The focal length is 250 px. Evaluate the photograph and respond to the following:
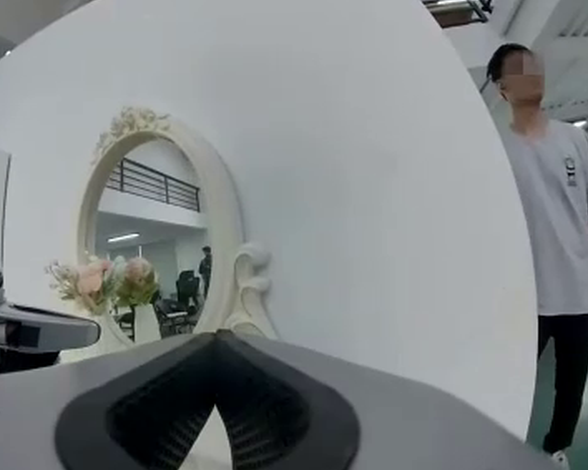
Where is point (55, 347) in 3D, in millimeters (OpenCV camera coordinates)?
(-197, 109, 147)

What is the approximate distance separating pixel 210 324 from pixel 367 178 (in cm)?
40.6

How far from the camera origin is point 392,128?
18.42 inches

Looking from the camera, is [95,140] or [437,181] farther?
[95,140]

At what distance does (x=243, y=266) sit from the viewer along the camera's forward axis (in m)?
0.461

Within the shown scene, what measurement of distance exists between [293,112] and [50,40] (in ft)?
5.479

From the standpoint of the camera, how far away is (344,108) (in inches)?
18.94

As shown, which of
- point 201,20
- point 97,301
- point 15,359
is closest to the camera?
point 15,359

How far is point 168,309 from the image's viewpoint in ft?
1.865

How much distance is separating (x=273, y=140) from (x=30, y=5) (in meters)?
5.733

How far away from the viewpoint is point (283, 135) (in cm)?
49.4

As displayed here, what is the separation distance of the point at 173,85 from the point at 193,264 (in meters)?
0.486

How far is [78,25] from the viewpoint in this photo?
0.698m

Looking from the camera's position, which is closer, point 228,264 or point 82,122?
point 228,264

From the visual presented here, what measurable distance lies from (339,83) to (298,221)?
302mm

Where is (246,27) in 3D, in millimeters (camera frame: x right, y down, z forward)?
(-91, -540, 524)

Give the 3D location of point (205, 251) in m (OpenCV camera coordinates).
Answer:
(-0.196, 0.040, 0.537)

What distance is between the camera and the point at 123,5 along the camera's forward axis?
0.633m

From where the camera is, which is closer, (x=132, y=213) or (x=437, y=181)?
(x=437, y=181)

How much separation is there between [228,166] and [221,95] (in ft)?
0.615

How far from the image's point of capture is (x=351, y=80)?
48.2 cm

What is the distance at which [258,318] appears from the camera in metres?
0.460

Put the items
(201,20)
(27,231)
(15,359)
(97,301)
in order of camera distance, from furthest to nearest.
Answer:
(27,231), (201,20), (97,301), (15,359)
